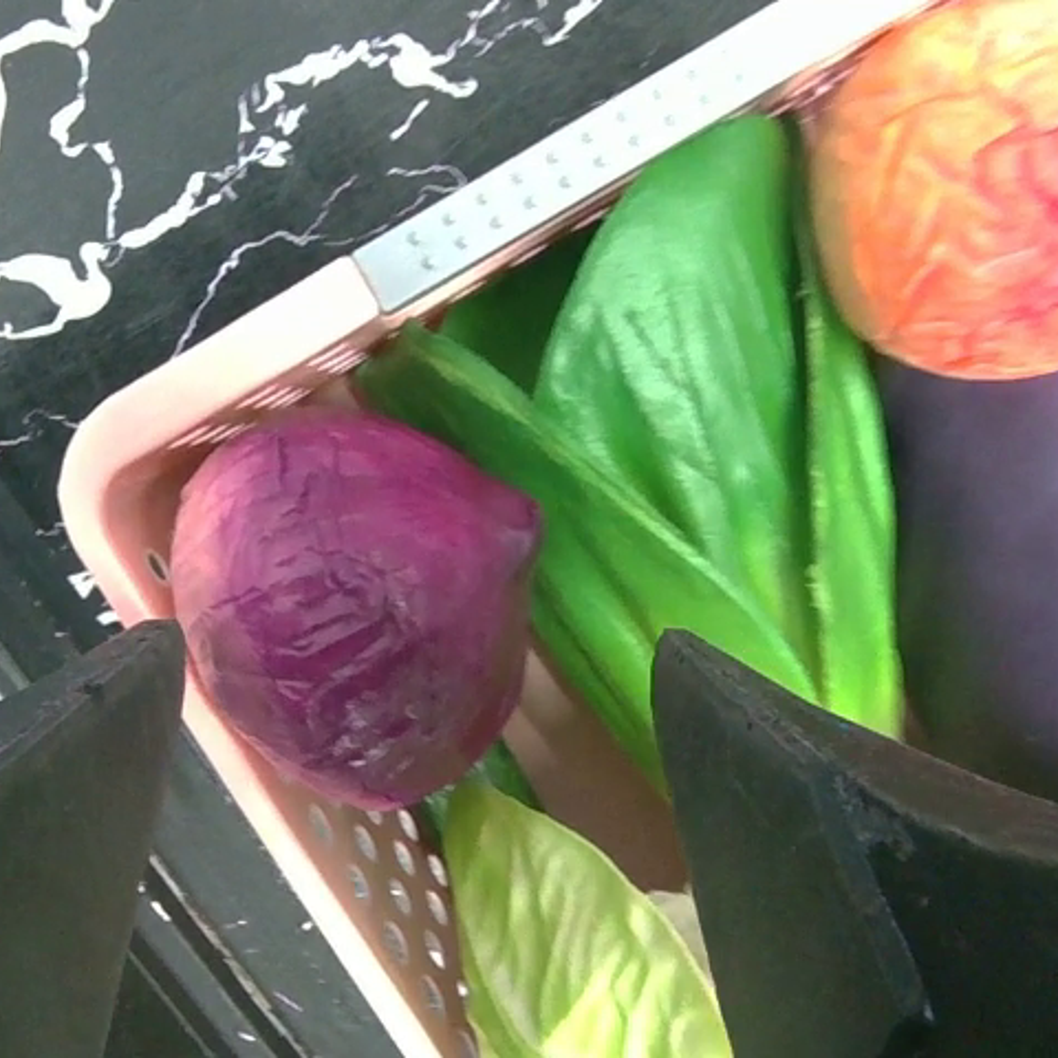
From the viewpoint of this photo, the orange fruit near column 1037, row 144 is 6 inches away.
